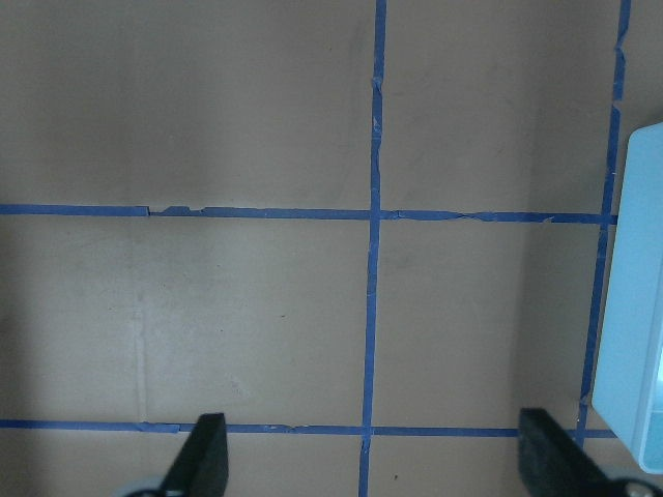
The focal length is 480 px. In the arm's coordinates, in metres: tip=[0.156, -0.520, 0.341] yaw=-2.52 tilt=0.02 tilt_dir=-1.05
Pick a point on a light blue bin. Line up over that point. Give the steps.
Light blue bin: pixel (627, 399)
Where the gripper would land: (345, 273)
Error right in the image ≈ 0.262 m
Error up in the image ≈ -0.118 m
Image right, in the arm's axes = (cos(yaw), sin(yaw)) = (cos(-2.52), sin(-2.52)) = (-0.813, -0.582)
Image up, in the arm's axes = (-sin(yaw), cos(yaw)) = (0.582, -0.813)
Move = error right × image right + error up × image up = 0.262 × (-0.813, -0.582) + (-0.118) × (0.582, -0.813) = (-0.282, -0.057) m
Goal = tip + move = (0.156, -0.520) + (-0.282, -0.057) = (-0.126, -0.577) m
Distance to move = √((-0.282)² + (-0.057)²) = 0.288 m
Lined up before moving (within 0.02 m)? 0.288 ≥ 0.02, so no
